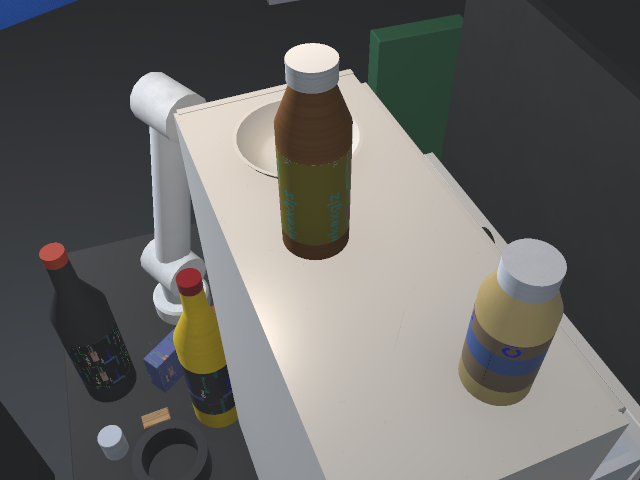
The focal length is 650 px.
how far away is the block @ (155, 418) from the bottle @ (87, 329)
Report lengths in cm. No need to be exact. Tell me briefly.
Around 18 centimetres, point to point.
whats closer to the camera the point at (196, 179) or the bottle @ (87, 329)
Answer in a sentence.
The point at (196, 179) sits closer.
Which is the far one, the point at (461, 193) or the point at (186, 405)? Answer in a sentence.
I think the point at (186, 405).
Figure out the depth difference between the point at (208, 457) and the closer point at (251, 125)
Report lengths in cm. No need to be exact. Answer in a sentence.
That's about 37 centimetres.
Camera distance of the block @ (155, 418) (cm)? No need to be exact. Answer in a sentence.
It's roughly 95 centimetres from the lens.
From where the camera stands, is the point at (12, 422) or the point at (117, 387) closer? Answer in a sentence.
It looks like the point at (117, 387) is nearer.
